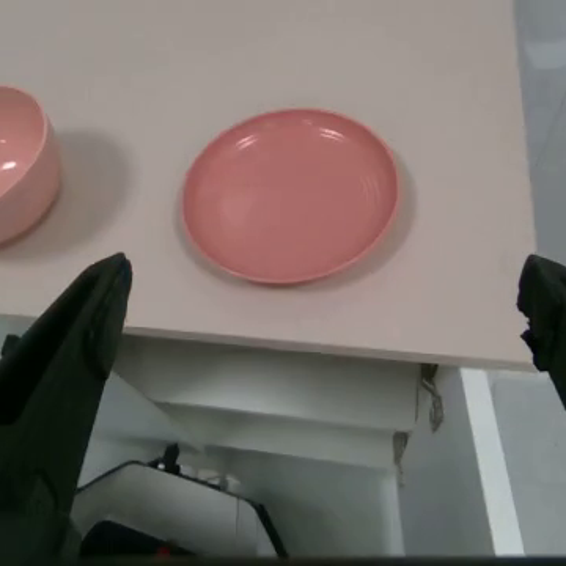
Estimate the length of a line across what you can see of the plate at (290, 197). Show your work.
True size ≈ 17.0 cm
Endpoints: (181, 197), (398, 197)
Apparent size = 398 − 181 = 217 px
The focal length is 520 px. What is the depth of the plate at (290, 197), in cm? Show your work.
Distance from the camera = focal length × true size / apparent size = 520 × 17.0 / 217 = 40.7 cm
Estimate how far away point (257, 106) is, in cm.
47.5
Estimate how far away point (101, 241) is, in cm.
42.5
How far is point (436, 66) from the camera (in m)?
0.467
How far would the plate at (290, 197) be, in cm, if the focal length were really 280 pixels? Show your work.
Distance from the camera = focal length × true size / apparent size = 280 × 17.0 / 217 = 21.9 cm
